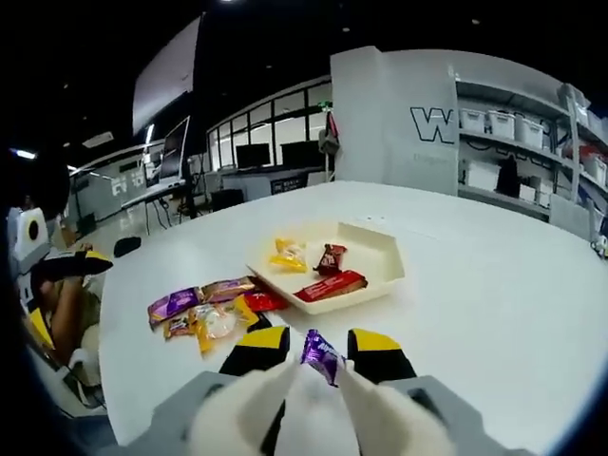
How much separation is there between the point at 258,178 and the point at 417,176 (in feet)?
5.809

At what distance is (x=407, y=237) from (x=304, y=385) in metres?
0.342

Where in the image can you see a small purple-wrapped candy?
(320, 355)

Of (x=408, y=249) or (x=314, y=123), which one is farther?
(x=314, y=123)

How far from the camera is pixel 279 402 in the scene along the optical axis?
0.211ft

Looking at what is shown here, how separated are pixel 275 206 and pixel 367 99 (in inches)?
94.60

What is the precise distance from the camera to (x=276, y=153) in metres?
4.076

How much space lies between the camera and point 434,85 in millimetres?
1619

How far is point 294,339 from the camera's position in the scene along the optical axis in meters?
0.176

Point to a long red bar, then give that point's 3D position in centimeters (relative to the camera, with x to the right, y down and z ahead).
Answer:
(330, 285), at (1.7, 5.3, 22.2)

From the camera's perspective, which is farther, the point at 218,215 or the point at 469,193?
the point at 469,193

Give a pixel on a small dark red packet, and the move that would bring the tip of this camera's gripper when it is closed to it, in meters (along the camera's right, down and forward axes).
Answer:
(329, 256), offset (0.008, -0.029, 0.155)

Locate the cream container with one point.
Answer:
[385,261]

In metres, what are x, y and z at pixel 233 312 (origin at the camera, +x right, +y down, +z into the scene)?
(-0.086, 0.077, 0.187)

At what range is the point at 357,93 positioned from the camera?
2131 millimetres

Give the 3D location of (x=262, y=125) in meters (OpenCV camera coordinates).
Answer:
(-1.224, -2.618, 4.012)

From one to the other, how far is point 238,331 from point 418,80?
2.958 m

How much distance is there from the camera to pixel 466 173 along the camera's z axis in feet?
4.977

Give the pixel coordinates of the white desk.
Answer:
(494,285)

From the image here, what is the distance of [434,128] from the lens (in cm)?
188.4

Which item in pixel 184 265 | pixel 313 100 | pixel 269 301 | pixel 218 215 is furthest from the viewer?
pixel 313 100

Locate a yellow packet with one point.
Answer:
(289, 255)

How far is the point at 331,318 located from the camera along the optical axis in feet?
0.660
